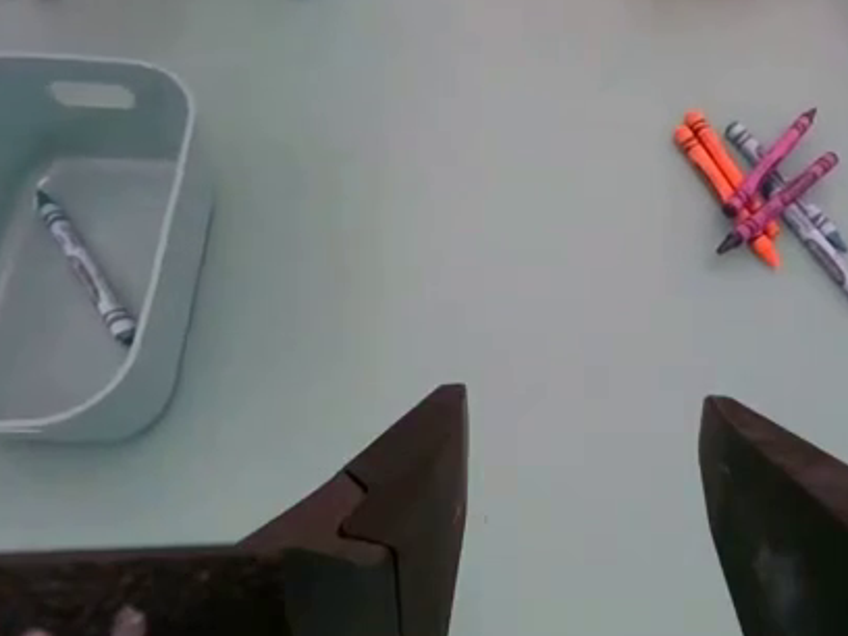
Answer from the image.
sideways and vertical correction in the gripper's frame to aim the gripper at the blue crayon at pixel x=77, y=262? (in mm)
211 millimeters left, 29 millimeters down
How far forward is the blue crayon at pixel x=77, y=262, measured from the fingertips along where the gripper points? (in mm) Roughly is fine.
190 millimeters
